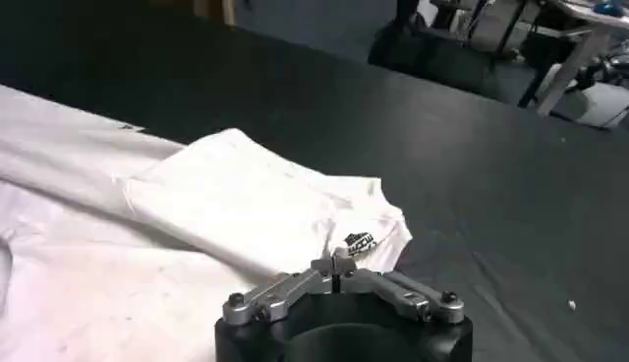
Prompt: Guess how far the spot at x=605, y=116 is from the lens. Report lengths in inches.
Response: The camera is 89.6 inches from the spot at x=605, y=116.

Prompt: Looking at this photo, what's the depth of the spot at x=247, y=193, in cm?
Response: The depth is 27.6 centimetres.

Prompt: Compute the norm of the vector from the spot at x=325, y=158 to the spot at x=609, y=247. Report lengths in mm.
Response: Somewhere around 287 millimetres.

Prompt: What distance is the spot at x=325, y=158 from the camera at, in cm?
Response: Its depth is about 33.9 centimetres.

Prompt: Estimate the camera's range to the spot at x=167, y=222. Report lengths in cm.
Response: About 23.4 centimetres.

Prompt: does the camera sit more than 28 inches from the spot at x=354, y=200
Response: nope

